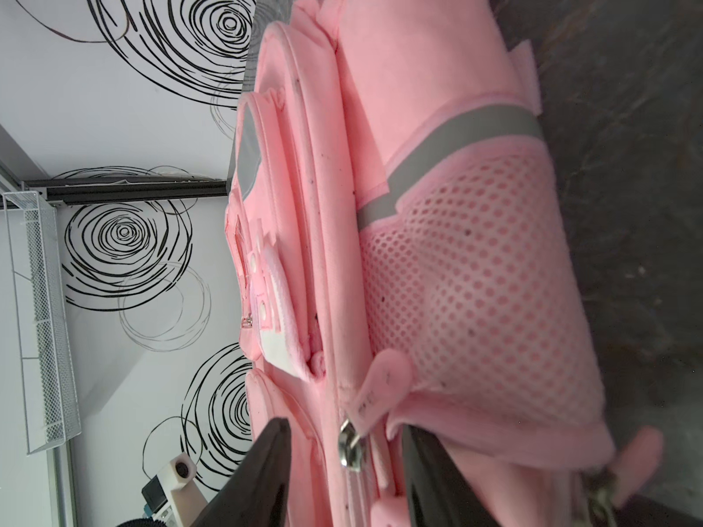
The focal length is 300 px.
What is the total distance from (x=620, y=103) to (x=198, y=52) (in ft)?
1.87

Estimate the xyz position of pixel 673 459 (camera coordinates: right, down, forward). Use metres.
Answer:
(0.105, 0.060, 0.099)

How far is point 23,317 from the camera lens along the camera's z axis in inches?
22.46

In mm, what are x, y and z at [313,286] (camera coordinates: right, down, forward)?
(-19, 10, 142)

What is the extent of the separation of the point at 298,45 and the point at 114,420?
2.547ft

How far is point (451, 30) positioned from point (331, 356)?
0.348ft

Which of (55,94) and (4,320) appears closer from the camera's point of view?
(55,94)

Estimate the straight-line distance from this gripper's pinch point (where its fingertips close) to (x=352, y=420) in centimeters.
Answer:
0.8

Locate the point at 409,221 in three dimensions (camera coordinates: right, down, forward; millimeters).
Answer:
(18, -12, 92)

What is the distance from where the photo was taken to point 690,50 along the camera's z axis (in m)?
0.08

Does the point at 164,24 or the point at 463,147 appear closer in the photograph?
the point at 463,147

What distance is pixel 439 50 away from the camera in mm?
82

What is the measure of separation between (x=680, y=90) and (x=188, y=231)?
33.39 inches

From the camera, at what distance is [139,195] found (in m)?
0.71

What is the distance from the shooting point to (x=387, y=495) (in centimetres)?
10.2

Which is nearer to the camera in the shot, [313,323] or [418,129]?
[418,129]

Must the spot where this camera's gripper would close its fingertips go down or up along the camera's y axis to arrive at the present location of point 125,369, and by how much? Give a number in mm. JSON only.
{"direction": "down", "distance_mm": 167}

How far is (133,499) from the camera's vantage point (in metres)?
0.58

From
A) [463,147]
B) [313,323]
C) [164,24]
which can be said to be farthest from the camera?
[164,24]

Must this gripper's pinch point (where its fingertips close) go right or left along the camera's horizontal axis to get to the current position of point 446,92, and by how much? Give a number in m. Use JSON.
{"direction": "right", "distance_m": 0.029}

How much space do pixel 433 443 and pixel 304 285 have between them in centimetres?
8.7

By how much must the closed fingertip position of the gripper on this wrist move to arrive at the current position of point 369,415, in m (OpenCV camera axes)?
(0.009, -0.004, 0.000)

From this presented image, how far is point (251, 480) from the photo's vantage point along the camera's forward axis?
0.07m

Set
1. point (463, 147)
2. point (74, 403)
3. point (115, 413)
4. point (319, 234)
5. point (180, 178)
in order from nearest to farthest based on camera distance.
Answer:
point (463, 147), point (319, 234), point (74, 403), point (115, 413), point (180, 178)

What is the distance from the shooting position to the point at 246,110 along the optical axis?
0.17 m

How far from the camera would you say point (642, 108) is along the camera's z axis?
0.09 meters

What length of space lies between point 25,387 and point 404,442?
0.80 meters
